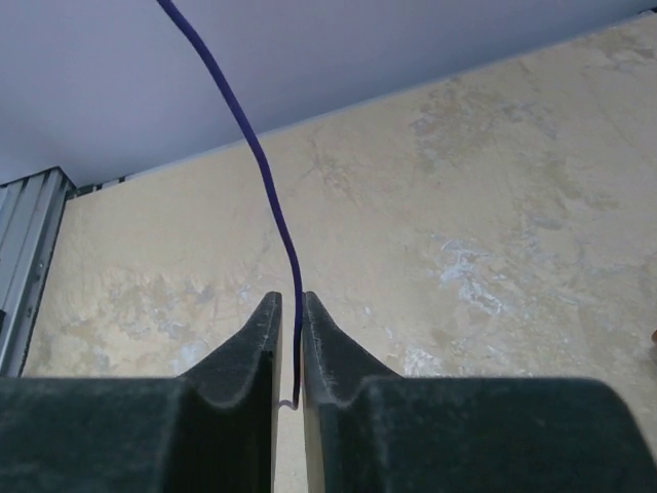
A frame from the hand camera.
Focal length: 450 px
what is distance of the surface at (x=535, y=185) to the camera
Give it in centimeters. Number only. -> 36.0
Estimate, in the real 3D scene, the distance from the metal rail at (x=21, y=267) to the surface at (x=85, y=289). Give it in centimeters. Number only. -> 9.4
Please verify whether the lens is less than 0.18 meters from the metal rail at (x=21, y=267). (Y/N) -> N
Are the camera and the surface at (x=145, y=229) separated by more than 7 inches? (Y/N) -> Y
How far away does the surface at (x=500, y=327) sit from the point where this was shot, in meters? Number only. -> 0.295
